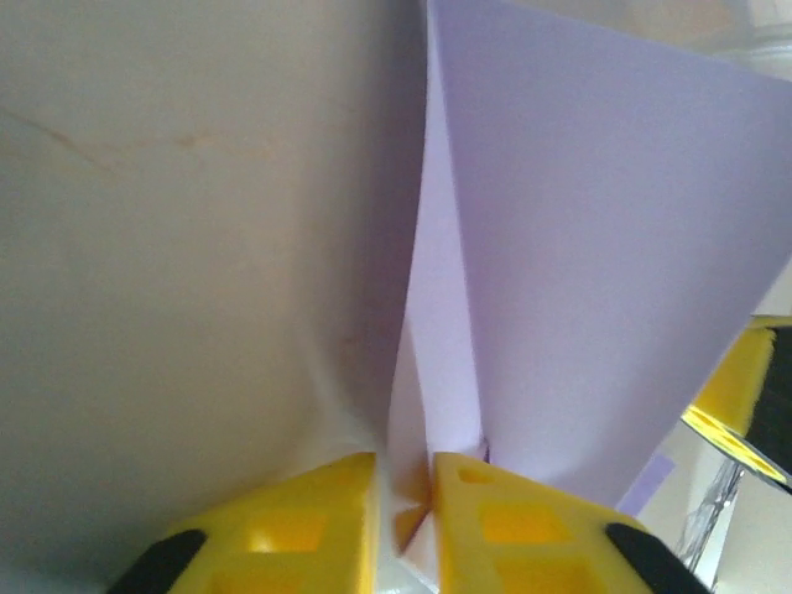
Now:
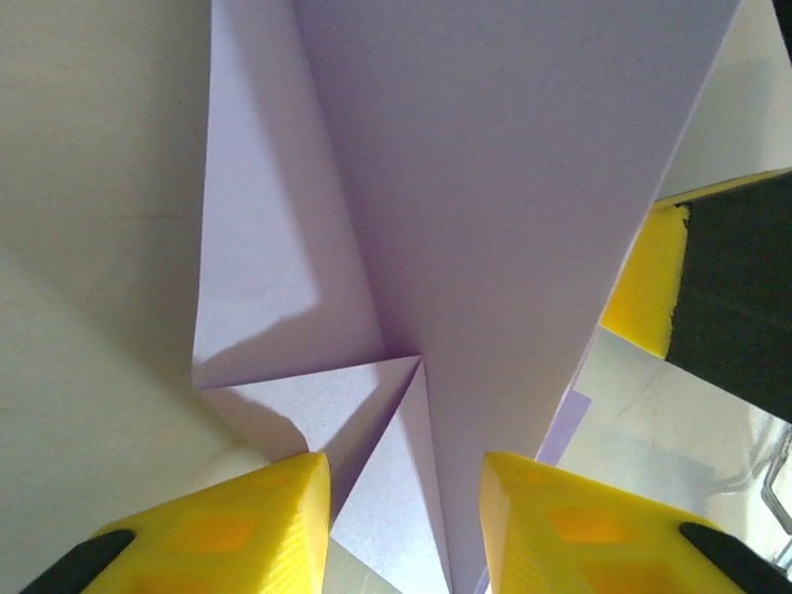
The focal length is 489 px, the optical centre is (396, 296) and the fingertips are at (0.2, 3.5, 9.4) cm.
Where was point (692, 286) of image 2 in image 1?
[772, 389]
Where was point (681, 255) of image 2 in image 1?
[766, 365]
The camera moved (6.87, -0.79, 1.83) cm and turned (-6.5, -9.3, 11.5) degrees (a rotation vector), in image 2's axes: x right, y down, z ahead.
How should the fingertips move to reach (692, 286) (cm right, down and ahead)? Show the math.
Match in image 1: (772, 389)
Lens distortion: small
Without the rotation = (772, 389) rotated by (6.5, 9.3, -11.5) degrees = (922, 246)
Disparity in x = 922 - 692 = 230 px
Pixels from centre = 922 - 396 = 526 px
Depth = (focal length * move right - pixels from centre * move ahead) / disparity = (489 * 6.87 - 526 * 1.83) / 230 = (3359.43 - 962.58) / 230 = 2396.85 / 230 = 10.4 cm
Right of the camera = (x - centre x) * depth / focal length = (692 - 396) * 10.4 / 489 = 6.3 cm
Down from the camera = (y - centre y) * depth / focal length = (286 - 296) * 10.4 / 489 = -0.2 cm
From the fingertips = (right, down, depth) - fingertips = (6.3, -0.2, 10.4) - (0.2, 3.5, 9.4) = (6.1, -3.7, 1.0) cm
Would closing now pinch that exact spot? no
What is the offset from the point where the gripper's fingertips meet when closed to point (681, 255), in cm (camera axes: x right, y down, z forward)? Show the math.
Match in image 1: (766, 365)
Lens distortion: small
Without the rotation = (766, 365) rotated by (6.5, 9.3, -11.5) degrees = (911, 220)
Disparity in x = 911 - 681 = 230 px
Pixels from centre = 911 - 396 = 515 px
Depth = (focal length * move right - pixels from centre * move ahead) / disparity = (489 * 6.87 - 515 * 1.83) / 230 = (3359.43 - 942.45) / 230 = 2416.98 / 230 = 10.5 cm
Right of the camera = (x - centre x) * depth / focal length = (681 - 396) * 10.5 / 489 = 6.1 cm
Down from the camera = (y - centre y) * depth / focal length = (255 - 296) * 10.5 / 489 = -0.9 cm
From the fingertips = (right, down, depth) - fingertips = (6.1, -0.9, 10.5) - (0.2, 3.5, 9.4) = (5.9, -4.4, 1.1) cm
Would closing now pinch that exact spot? no
